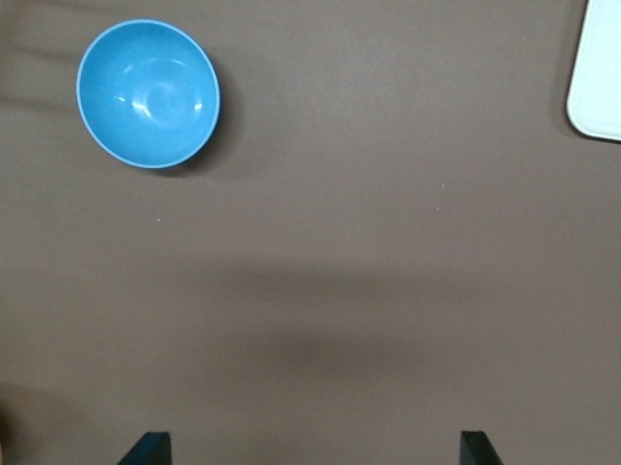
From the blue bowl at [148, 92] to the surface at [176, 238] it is 15.2 cm.
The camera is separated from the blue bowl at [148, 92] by 51.6 cm.
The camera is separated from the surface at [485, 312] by 53.0 cm.
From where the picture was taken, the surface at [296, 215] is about 53.3 cm away.
